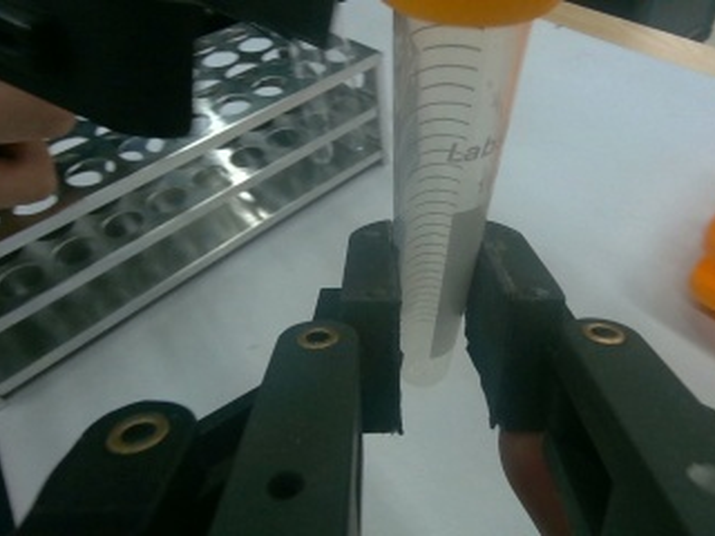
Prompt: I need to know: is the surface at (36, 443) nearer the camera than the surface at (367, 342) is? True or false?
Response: False

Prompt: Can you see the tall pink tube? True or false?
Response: False

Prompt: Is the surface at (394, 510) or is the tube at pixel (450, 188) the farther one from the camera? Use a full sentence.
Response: Depth comparison of the surface at (394, 510) and the tube at pixel (450, 188): the farther is the surface at (394, 510).

